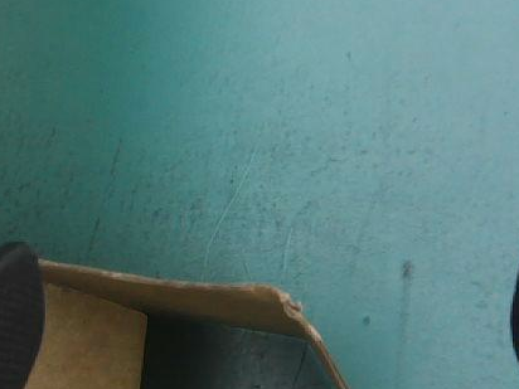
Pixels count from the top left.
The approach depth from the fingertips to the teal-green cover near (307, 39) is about 32 cm.
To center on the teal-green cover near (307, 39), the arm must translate right.
